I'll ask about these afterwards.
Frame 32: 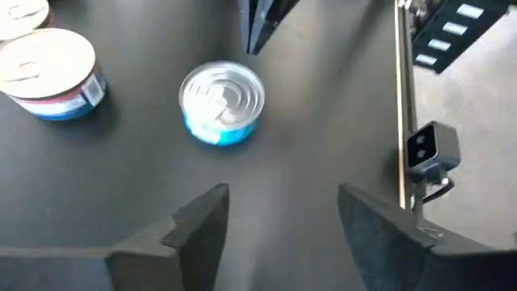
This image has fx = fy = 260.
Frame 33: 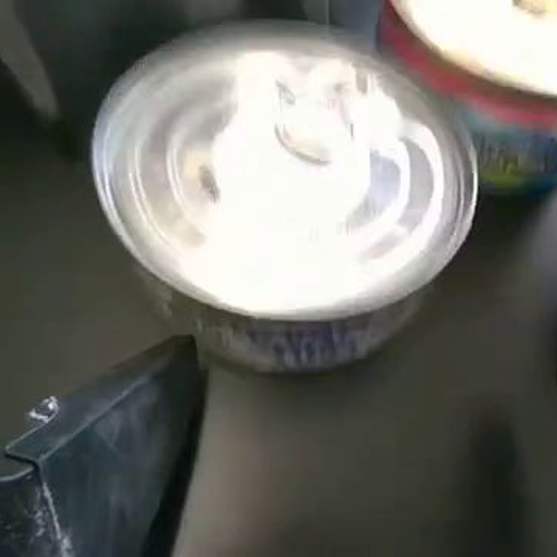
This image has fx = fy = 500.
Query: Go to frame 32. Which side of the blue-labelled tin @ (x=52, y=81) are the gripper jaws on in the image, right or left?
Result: Right
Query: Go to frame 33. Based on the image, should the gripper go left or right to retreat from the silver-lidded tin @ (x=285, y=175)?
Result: Right
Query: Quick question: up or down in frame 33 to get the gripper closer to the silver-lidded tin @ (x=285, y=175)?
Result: Up
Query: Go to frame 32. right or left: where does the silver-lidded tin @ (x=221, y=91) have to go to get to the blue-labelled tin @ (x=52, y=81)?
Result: Left
